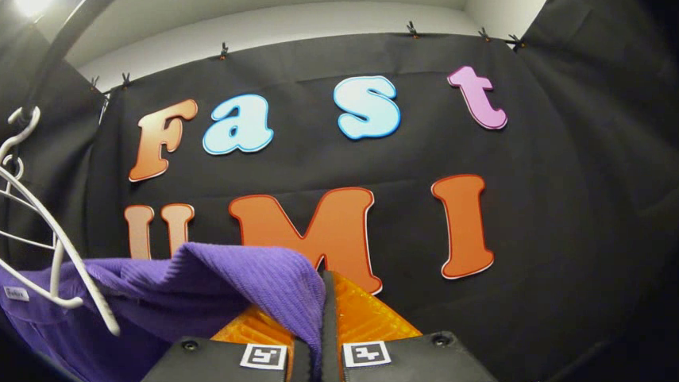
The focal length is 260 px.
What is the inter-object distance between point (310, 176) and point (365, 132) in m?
0.216

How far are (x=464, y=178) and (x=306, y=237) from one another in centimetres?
46.3

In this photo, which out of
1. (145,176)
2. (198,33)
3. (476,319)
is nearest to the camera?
(476,319)

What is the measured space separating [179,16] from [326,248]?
7.599 feet

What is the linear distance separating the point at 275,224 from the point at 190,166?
354mm

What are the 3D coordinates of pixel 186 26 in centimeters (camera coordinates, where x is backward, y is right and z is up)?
(-142.2, -126.7, 155.0)

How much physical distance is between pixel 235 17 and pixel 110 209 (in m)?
1.919

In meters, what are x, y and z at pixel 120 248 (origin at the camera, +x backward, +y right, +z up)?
(-0.635, -0.758, -0.267)

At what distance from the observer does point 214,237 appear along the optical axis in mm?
636

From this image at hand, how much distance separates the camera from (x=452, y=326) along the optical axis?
0.549 m

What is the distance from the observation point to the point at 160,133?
736 millimetres

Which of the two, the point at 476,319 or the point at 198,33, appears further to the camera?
the point at 198,33

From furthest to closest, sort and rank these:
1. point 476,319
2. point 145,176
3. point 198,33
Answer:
point 198,33 > point 145,176 > point 476,319

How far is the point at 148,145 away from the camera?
0.724m

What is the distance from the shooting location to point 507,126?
0.694 metres

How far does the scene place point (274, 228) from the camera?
2.105ft

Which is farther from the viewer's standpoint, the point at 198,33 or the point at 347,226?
the point at 198,33

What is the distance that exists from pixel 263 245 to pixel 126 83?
3.767ft

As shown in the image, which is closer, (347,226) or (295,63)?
(347,226)

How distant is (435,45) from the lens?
816 mm

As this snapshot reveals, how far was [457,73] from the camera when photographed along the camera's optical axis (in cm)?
75.9

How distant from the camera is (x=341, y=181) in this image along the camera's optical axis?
67.0 cm

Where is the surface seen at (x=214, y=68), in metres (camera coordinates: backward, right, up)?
(-0.821, -0.495, 0.551)
